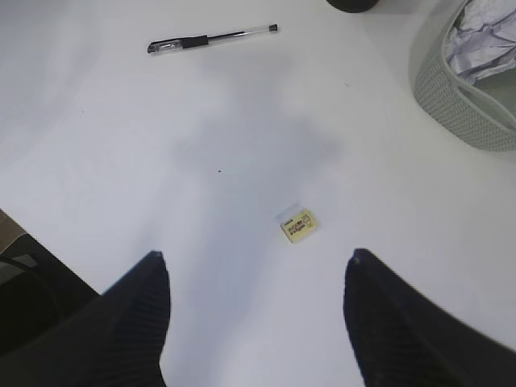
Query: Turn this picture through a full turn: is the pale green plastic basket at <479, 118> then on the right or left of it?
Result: right
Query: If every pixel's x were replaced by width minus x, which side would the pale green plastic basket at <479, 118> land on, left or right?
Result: left
